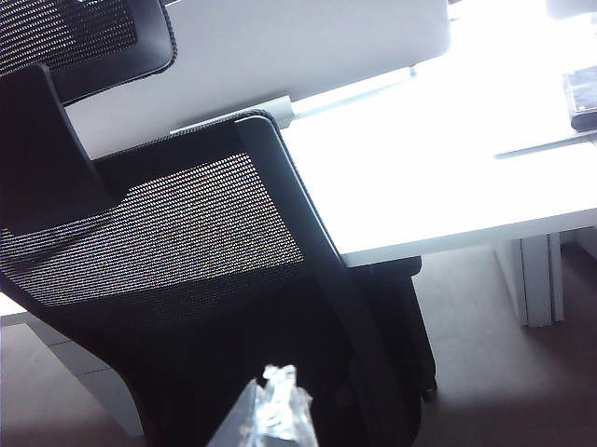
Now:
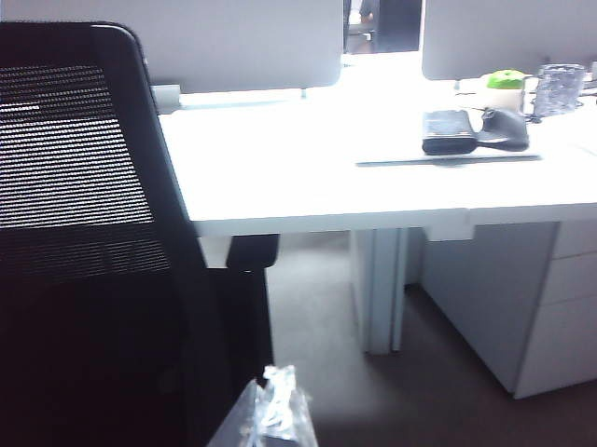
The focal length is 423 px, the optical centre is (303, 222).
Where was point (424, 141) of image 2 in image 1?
[573, 117]
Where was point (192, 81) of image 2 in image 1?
[299, 88]
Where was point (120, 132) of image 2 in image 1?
[270, 198]
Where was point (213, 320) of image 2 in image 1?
[373, 339]
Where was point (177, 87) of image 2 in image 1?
[287, 98]
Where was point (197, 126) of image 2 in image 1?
[315, 136]
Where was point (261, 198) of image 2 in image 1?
[399, 216]
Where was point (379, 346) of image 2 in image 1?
[538, 318]
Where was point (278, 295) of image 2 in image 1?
hidden
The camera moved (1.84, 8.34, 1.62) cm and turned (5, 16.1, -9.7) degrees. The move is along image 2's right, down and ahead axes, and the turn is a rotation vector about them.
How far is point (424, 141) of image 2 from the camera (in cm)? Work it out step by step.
Match in image 1: (573, 117)
Lens distortion: small
Corrected for the turn = (573, 117) rotated by (-5, -16.1, 9.7) degrees = (435, 197)
Parallax in y = 197 − 141 = 56 px
Pixels from centre = 197 − 222 = -25 px
Depth = (focal length × move down − pixels from centre × move ahead) ÷ parallax = (423 × 8.34 − (-25) × 1.62) ÷ 56 = (3527.82 − (-40.5)) ÷ 56 = 3568.32 ÷ 56 = 63.7 cm
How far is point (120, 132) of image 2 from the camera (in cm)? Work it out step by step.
Match in image 1: (270, 198)
Lens distortion: small
Corrected for the turn = (270, 198) rotated by (-5, -16.1, 9.7) degrees = (147, 219)
Parallax in y = 219 − 132 = 87 px
Pixels from centre = 219 − 222 = -3 px
Depth = (focal length × move down − pixels from centre × move ahead) ÷ parallax = (423 × 8.34 − (-3) × 1.62) ÷ 87 = (3527.82 − (-4.86)) ÷ 87 = 3532.68 ÷ 87 = 40.6 cm
